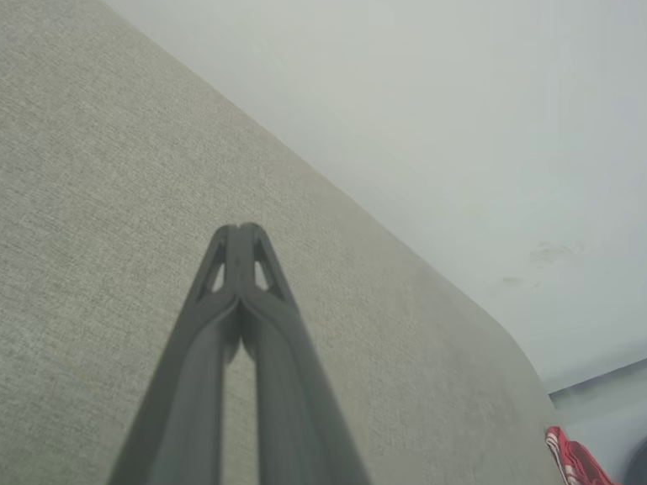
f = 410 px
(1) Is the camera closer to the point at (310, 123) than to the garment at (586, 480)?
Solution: Nope.
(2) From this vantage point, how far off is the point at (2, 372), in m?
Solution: About 0.141 m.
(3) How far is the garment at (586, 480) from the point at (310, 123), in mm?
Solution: About 572 mm.
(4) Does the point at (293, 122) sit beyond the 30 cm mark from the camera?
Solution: Yep.
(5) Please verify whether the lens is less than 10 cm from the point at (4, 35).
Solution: Nope.
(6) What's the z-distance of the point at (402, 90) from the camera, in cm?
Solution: About 63.9 cm.
